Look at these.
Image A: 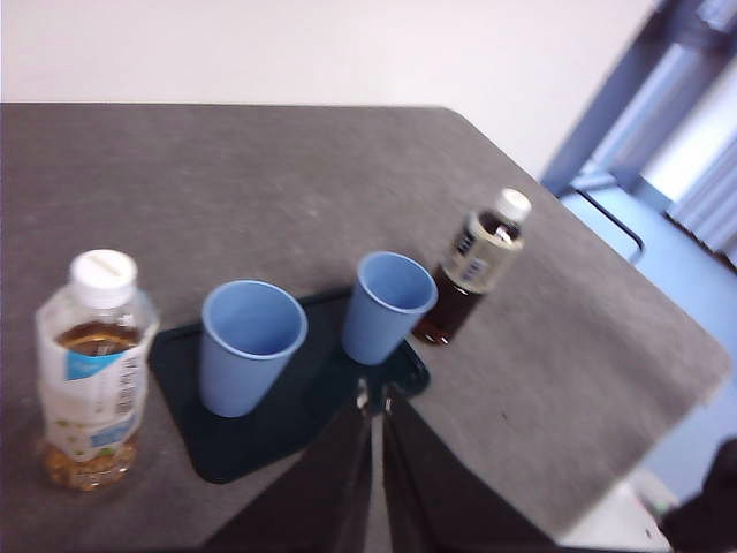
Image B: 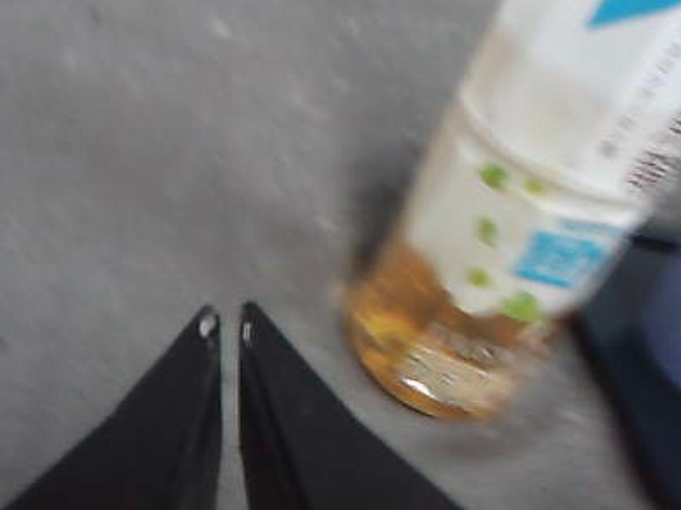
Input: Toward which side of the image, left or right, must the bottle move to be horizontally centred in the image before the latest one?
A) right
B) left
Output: A)
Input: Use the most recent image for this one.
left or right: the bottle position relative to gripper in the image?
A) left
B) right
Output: B)
